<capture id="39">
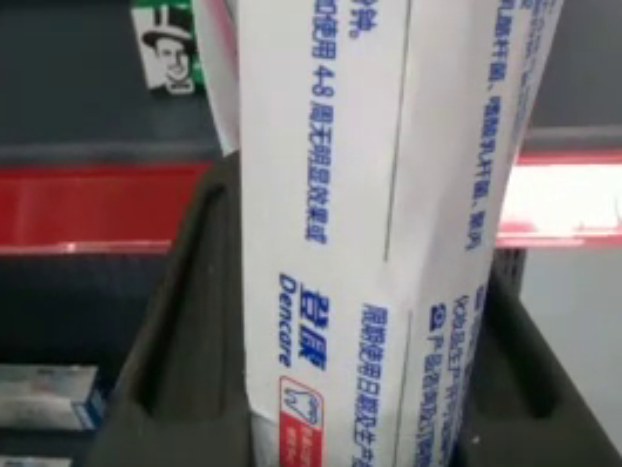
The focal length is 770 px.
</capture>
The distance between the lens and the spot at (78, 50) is 16.9 inches.
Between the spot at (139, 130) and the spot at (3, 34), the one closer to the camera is the spot at (139, 130).
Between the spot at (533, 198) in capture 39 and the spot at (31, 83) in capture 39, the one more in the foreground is the spot at (533, 198) in capture 39.
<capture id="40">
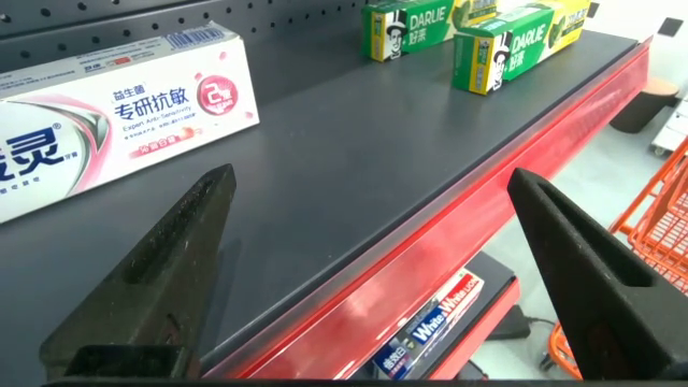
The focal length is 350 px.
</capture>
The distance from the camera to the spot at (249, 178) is 8.5 inches.
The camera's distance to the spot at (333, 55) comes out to 14.0 inches.
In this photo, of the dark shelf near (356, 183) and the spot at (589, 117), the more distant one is the spot at (589, 117).
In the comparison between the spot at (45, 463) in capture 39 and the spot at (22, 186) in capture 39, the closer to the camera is the spot at (22, 186) in capture 39.
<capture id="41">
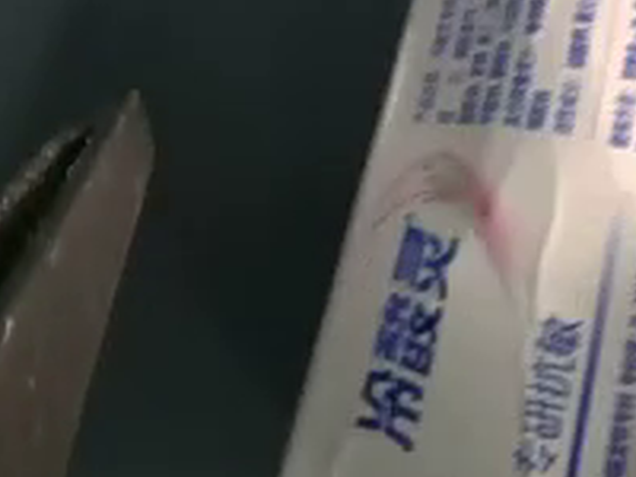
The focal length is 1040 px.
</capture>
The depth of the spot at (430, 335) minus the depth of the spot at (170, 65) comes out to -3.5 inches.
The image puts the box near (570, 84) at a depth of 4.6 inches.
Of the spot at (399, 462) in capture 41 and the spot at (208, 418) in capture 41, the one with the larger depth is the spot at (208, 418) in capture 41.
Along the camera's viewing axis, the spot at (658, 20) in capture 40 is 71.3 inches out.
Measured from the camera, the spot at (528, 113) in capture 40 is 10.1 inches away.
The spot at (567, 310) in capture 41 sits 4.4 inches from the camera.
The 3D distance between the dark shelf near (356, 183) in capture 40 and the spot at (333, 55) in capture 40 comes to 8.0 inches.
